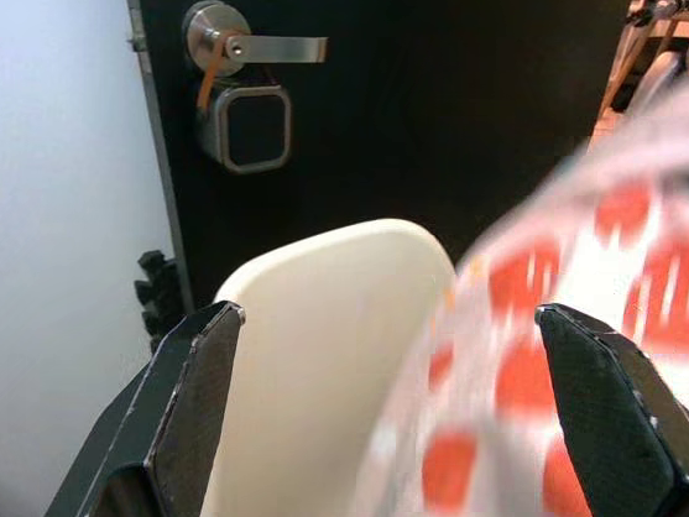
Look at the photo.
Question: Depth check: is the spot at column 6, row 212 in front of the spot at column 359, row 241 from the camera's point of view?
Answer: No

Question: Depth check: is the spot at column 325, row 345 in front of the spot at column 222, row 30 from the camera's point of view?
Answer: Yes

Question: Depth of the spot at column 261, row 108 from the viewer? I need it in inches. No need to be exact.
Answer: I'd say 19 inches.

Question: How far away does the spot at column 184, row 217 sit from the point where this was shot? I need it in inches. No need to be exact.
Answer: It's 21 inches away.

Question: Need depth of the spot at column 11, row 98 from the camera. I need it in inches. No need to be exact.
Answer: That's 20 inches.

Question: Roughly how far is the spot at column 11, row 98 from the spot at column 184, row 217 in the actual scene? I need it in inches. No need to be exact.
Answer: Somewhere around 8 inches.

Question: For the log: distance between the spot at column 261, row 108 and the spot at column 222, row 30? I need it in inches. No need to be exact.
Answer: Roughly 3 inches in a straight line.

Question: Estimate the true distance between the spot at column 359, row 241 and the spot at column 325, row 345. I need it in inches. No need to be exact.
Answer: Somewhere around 3 inches.

